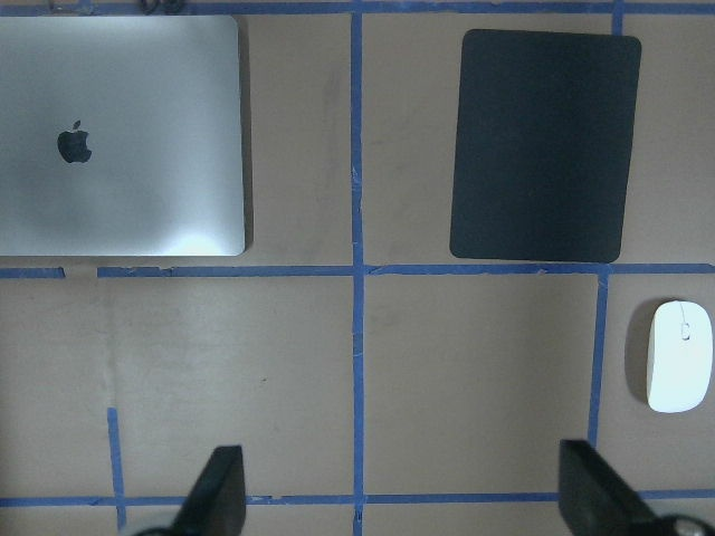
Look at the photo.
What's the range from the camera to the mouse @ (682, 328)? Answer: Around 0.496m.
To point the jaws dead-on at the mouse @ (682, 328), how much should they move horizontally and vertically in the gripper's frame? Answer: You'd move 0.295m right and 0.038m down.
